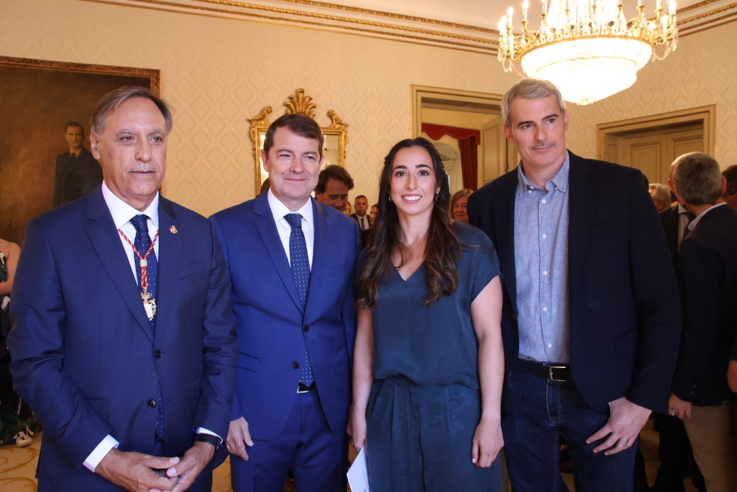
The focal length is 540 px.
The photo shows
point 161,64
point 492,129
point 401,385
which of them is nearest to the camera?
point 401,385

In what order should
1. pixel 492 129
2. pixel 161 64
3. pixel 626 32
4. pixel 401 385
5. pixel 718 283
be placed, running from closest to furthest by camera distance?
pixel 401 385 → pixel 718 283 → pixel 626 32 → pixel 161 64 → pixel 492 129

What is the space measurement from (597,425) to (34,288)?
1826 mm

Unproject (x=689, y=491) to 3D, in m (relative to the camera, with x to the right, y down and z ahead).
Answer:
(1.94, 1.48, 3.24)

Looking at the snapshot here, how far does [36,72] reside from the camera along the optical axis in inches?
213

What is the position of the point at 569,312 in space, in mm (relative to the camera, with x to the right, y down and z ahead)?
(719, 236, 1915)

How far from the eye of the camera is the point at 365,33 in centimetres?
672

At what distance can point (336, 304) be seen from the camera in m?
2.11

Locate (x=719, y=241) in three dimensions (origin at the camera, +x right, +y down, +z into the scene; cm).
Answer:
(162, -2, 247)

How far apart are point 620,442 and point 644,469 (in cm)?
153

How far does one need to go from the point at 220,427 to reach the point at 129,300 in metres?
0.50

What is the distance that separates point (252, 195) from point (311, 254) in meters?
4.41

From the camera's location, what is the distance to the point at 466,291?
1.84 meters

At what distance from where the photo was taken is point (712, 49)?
21.2 ft

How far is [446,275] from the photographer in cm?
180

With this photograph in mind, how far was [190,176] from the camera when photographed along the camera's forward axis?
19.7 feet

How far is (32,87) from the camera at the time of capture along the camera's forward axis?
17.8ft

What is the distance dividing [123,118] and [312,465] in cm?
140

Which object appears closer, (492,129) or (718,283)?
(718,283)

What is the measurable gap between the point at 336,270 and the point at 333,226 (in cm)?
20

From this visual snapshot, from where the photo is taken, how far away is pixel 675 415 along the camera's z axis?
8.61 feet

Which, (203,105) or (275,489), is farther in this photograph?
(203,105)
